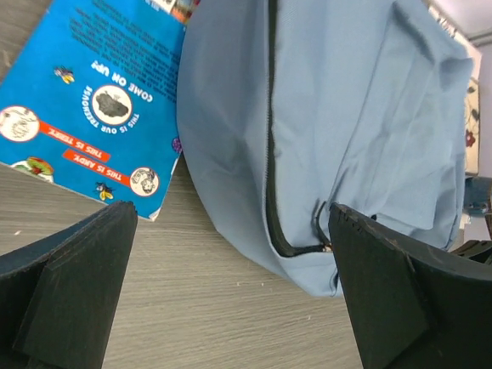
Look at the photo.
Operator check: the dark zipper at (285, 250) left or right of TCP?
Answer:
right
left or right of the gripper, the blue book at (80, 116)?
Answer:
left
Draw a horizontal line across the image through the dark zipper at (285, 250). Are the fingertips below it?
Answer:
no
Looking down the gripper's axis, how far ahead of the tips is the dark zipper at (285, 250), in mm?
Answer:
roughly 31 millimetres
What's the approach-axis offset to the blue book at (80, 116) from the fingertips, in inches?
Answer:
roughly 3.8 inches
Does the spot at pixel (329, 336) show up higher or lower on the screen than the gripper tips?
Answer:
lower
